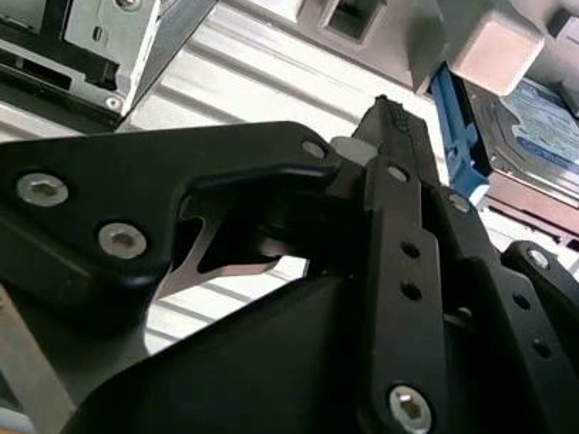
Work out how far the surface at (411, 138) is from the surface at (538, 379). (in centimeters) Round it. 8
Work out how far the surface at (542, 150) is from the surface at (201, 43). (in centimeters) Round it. 22
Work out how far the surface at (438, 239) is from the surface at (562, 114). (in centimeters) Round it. 24
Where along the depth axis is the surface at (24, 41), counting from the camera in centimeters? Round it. 20
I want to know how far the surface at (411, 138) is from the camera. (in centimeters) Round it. 15
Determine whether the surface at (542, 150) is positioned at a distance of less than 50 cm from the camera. Yes
